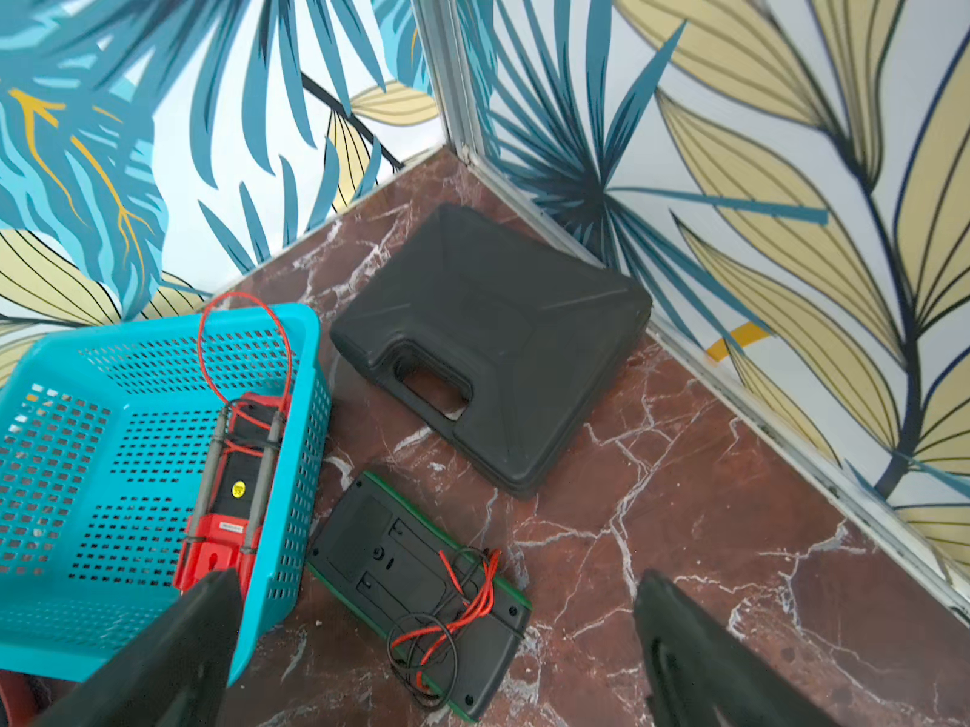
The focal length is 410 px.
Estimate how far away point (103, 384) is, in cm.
47.4
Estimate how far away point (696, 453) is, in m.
0.325
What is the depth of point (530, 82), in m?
0.421
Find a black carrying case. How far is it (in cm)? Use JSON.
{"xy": [478, 306], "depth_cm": 36.2}
